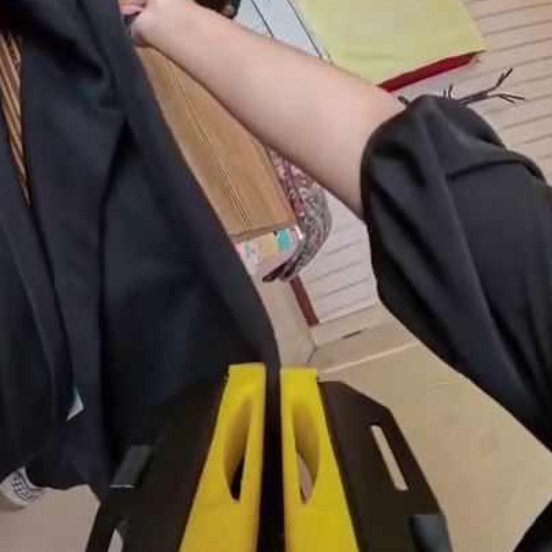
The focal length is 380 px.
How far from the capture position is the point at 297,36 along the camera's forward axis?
83.81 inches

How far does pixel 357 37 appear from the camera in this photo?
7.186 ft

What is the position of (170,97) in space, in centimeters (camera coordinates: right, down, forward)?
(-16.1, -28.5, 57.7)

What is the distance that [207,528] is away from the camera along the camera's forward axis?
6.4 cm

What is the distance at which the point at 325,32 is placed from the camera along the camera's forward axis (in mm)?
2207

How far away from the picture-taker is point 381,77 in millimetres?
2249

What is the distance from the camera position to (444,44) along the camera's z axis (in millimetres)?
2102

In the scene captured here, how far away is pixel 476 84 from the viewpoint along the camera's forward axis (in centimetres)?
237.5

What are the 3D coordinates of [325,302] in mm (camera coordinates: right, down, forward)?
(406, 208, 3140)

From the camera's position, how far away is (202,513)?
67 millimetres

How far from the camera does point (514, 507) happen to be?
0.755 m

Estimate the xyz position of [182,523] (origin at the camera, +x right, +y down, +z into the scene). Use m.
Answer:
(-0.019, 0.048, 0.064)

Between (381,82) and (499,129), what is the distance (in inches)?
36.27
